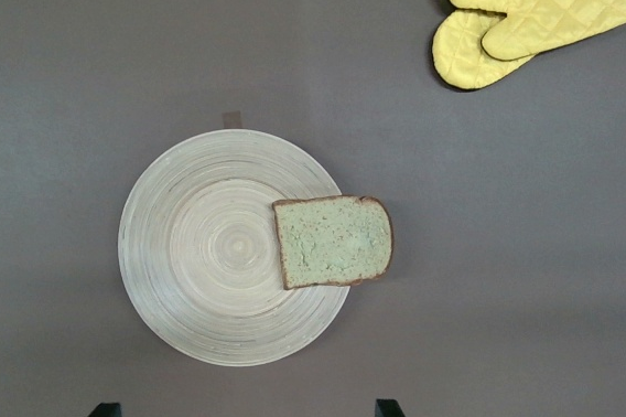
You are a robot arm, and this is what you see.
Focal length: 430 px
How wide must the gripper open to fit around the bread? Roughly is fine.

14cm

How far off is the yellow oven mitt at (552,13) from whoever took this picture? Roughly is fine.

51cm

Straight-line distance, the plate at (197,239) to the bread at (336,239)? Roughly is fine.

18cm

